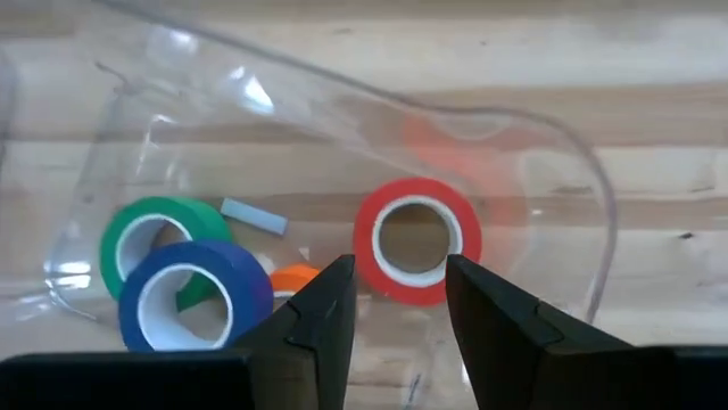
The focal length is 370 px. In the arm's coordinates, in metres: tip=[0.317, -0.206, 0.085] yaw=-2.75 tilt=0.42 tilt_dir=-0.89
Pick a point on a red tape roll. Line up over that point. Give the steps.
Red tape roll: pixel (411, 288)
Spot straight below the gripper: (412, 245)
Error right in the picture ≈ 0.000 m
Error up in the picture ≈ -0.018 m
Picture right, in the arm's axes = (cos(yaw), sin(yaw)) = (cos(-2.75), sin(-2.75)) = (-0.924, -0.382)
Picture up, in the arm's axes = (-sin(yaw), cos(yaw)) = (0.382, -0.924)
Move = error right × picture right + error up × picture up = 0.000 × (-0.924, -0.382) + (-0.018) × (0.382, -0.924) = (-0.007, 0.017) m
New position = tip + move = (0.317, -0.206) + (-0.007, 0.017) = (0.310, -0.189) m
Distance to move = √((-0.007)² + 0.017²) = 0.018 m
Lined up before moving (within 0.02 m)? 0.018 < 0.02, so yes
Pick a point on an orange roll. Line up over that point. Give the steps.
Orange roll: pixel (291, 277)
Spot straight below the gripper: (412, 245)
Error right in the picture ≈ -0.063 m
Error up in the picture ≈ -0.016 m
Picture right, in the arm's axes = (cos(yaw), sin(yaw)) = (cos(-2.75), sin(-2.75)) = (-0.924, -0.382)
Picture up, in the arm's axes = (-sin(yaw), cos(yaw)) = (0.382, -0.924)
Move = error right × picture right + error up × picture up = -0.063 × (-0.924, -0.382) + (-0.016) × (0.382, -0.924) = (0.052, 0.039) m
New position = tip + move = (0.317, -0.206) + (0.052, 0.039) = (0.369, -0.167) m
Distance to move = √(0.052² + 0.039²) = 0.065 m
Lined up before moving (within 0.02 m)? 0.065 ≥ 0.02, so no
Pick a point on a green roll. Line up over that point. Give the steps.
Green roll: pixel (134, 227)
Spot straight below the gripper: (412, 245)
Error right in the picture ≈ -0.140 m
Error up in the picture ≈ 0.010 m
Picture right, in the arm's axes = (cos(yaw), sin(yaw)) = (cos(-2.75), sin(-2.75)) = (-0.924, -0.382)
Picture up, in the arm's axes = (-sin(yaw), cos(yaw)) = (0.382, -0.924)
Move = error right × picture right + error up × picture up = -0.140 × (-0.924, -0.382) + 0.010 × (0.382, -0.924) = (0.133, 0.044) m
New position = tip + move = (0.317, -0.206) + (0.133, 0.044) = (0.450, -0.162) m
Distance to move = √(0.133² + 0.044²) = 0.140 m
Lined up before moving (within 0.02 m)? 0.140 ≥ 0.02, so no
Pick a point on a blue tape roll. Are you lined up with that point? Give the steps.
Blue tape roll: pixel (155, 331)
Spot straight below the gripper: (412, 245)
Error right in the picture ≈ -0.113 m
Error up in the picture ≈ -0.036 m
Picture right, in the arm's axes = (cos(yaw), sin(yaw)) = (cos(-2.75), sin(-2.75)) = (-0.924, -0.382)
Picture up, in the arm's axes = (-sin(yaw), cos(yaw)) = (0.382, -0.924)
Move = error right × picture right + error up × picture up = -0.113 × (-0.924, -0.382) + (-0.036) × (0.382, -0.924) = (0.091, 0.076) m
New position = tip + move = (0.317, -0.206) + (0.091, 0.076) = (0.408, -0.130) m
Distance to move = √(0.091² + 0.076²) = 0.119 m
Lined up (within 0.02 m)? 0.119 ≥ 0.02, so no
